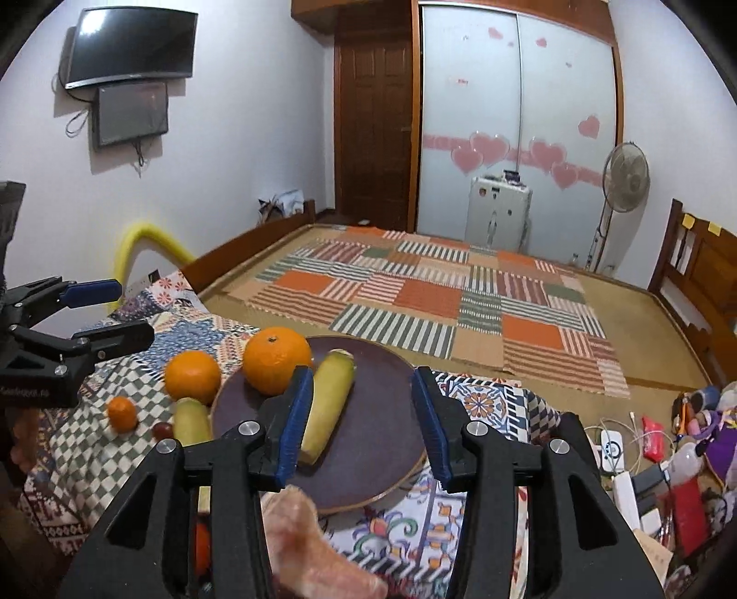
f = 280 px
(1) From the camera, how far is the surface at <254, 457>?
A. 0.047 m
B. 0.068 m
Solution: B. 0.068 m
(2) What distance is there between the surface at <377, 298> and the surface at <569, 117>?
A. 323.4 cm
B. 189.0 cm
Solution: B. 189.0 cm
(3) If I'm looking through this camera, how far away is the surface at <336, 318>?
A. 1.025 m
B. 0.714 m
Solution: B. 0.714 m
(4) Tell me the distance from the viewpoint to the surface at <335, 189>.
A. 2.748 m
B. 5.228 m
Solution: A. 2.748 m
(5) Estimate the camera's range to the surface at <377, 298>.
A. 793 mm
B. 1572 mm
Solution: A. 793 mm
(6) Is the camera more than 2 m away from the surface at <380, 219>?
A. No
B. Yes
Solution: B. Yes
